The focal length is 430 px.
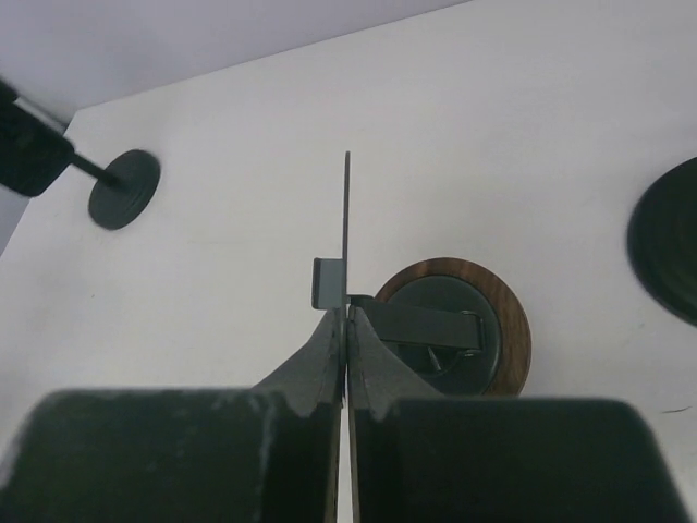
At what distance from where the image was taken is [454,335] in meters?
0.19

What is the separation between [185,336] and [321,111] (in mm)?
260

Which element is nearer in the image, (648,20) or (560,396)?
(560,396)

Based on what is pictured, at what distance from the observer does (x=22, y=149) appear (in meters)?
0.40

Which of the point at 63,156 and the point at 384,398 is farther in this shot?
the point at 63,156

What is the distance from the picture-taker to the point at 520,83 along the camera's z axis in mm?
342

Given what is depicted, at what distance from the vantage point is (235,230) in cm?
42.4

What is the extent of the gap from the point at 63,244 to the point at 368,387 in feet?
2.06

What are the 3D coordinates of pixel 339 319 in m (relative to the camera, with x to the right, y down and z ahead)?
(-0.003, 0.016, 0.129)

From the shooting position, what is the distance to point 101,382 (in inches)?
16.71

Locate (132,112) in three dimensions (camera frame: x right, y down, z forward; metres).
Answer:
(-0.325, -0.231, 0.630)

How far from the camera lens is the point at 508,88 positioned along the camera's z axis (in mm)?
345

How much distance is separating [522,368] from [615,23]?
0.30 metres

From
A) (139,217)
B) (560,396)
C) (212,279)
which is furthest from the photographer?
(139,217)

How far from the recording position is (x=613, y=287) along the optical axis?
10.03 inches

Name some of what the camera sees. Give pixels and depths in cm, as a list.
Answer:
- wooden-based stand [514, 339]: 20.1 cm

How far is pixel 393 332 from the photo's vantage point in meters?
0.17

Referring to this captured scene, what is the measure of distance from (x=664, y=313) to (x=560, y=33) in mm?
242
